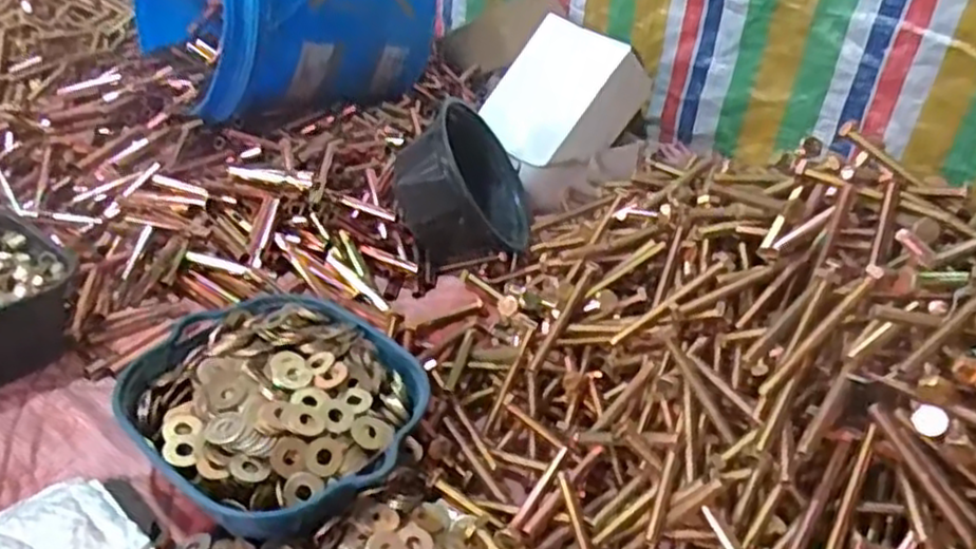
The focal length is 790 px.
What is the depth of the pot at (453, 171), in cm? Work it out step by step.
Opposite edges: (451, 97), (451, 263)
True size: about 17.0 cm
Size in pixels = 263 - 97 = 166 px
Depth = focal length * true size / size in pixels = 790 * 17.0 / 166 = 80.9 cm
